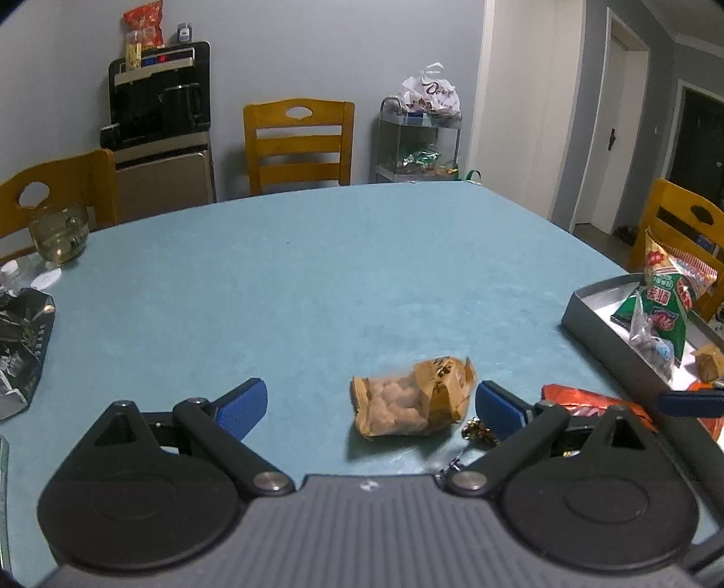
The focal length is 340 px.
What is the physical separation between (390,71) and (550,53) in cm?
133.1

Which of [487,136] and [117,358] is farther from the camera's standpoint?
[487,136]

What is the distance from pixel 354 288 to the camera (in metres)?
0.341

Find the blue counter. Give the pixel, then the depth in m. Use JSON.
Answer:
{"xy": [316, 280], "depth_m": 0.350}

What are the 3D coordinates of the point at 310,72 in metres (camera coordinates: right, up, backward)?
(-0.233, 0.938, -1.131)

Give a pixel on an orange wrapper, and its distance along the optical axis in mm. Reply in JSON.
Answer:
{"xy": [588, 402], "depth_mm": 208}

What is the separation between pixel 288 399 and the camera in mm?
227

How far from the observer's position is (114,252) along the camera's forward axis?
38.3 centimetres

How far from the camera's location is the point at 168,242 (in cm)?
40.8

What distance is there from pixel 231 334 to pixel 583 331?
0.329m

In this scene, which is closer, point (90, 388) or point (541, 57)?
point (90, 388)

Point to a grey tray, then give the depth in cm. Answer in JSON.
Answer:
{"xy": [597, 326], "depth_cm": 25.9}

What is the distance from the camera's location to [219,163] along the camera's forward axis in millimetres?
1215

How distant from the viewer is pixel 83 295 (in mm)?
304

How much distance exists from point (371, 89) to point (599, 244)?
2408mm

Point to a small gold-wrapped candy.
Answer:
(477,432)

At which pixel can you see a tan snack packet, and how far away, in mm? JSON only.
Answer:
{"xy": [413, 396], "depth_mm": 196}

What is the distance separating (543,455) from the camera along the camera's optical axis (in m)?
0.077

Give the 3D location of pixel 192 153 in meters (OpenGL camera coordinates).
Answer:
(-0.531, 0.448, -0.852)

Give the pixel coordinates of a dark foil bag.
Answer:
[22, 343]

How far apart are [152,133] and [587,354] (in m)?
1.343

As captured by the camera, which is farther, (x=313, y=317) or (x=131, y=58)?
(x=131, y=58)

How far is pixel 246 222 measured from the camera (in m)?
0.460
